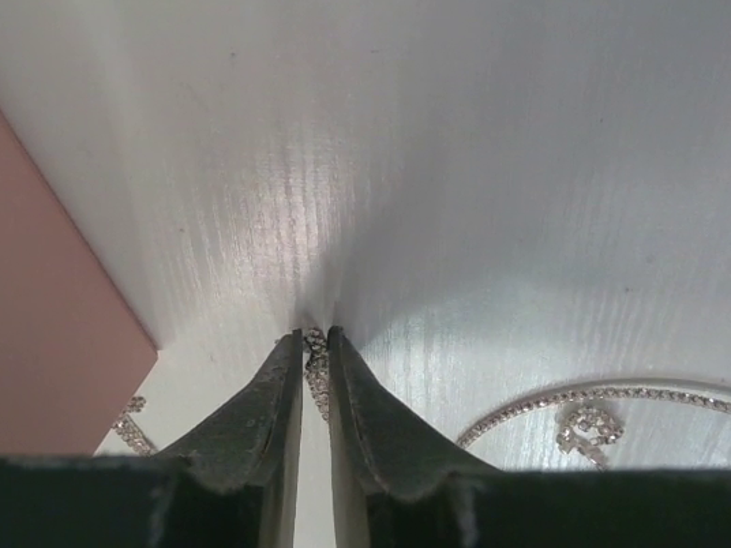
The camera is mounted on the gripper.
> The spot at pixel [394, 366] — depth?
15.0 cm.
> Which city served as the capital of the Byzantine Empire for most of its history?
Constantinople served as the capital of the Byzantine Empire for most of its history.
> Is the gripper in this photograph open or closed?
The gripper is nearly closed, with only a narrow gap between its fingertips.
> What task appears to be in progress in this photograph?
Handling small, sparkly jewellery-like pieces.
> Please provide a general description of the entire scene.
Two dark gripper fingers extend from the bottom of the view over a pale, slightly shiny surface, with a small sparkly piece visible between their tips. A curved, glittering strand and a small looped piece lie at the lower right, and another sparkly piece is partly visible at the lower left. The corner of a flat pink object occupies the left side.
